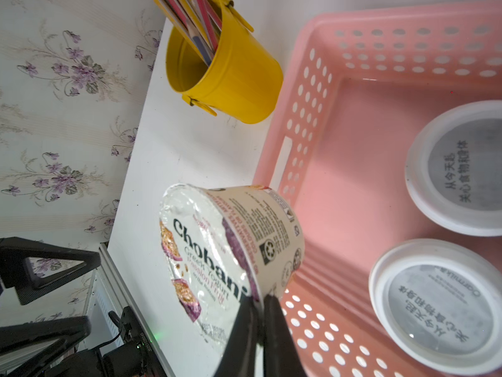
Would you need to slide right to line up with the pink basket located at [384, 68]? yes
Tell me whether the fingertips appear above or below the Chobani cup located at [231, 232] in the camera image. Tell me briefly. In the camera image, the fingertips are below the Chobani cup located at [231, 232].
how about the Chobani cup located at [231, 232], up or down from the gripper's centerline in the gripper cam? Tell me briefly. Up in the wrist-cam view.
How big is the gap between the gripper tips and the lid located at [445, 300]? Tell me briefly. Something like 119 millimetres.
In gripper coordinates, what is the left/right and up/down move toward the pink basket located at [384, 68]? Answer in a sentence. It's 124 millimetres to the right and 93 millimetres up.
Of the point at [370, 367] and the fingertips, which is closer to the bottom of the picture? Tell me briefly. The point at [370, 367] is closer to the bottom edge than the fingertips.
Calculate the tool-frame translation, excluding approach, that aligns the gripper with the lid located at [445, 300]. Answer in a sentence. Aligning the claw with the lid located at [445, 300] in the end effector's frame takes 114 millimetres to the right and 24 millimetres down.
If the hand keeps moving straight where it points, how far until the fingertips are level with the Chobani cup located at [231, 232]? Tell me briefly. 9 millimetres more.
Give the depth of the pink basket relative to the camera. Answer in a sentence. The depth is 202 millimetres.
